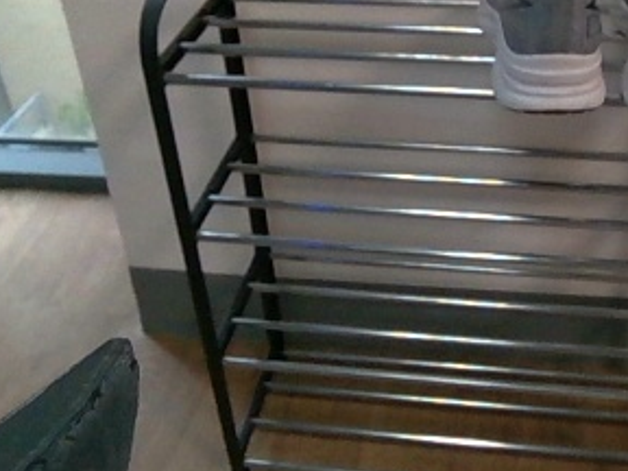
Of the two, pixel (105, 273) and pixel (182, 367), the farther is pixel (105, 273).
Checking pixel (550, 94) against pixel (75, 302), the one with less depth is pixel (550, 94).
From the viewpoint, pixel (411, 363) is farther than pixel (474, 7) by approximately 0.280 metres.
The estimated depth of pixel (578, 293) from the camera is 1.004 metres.
The Euclidean distance from pixel (411, 363) to pixel (182, 367) measures 0.276 metres.
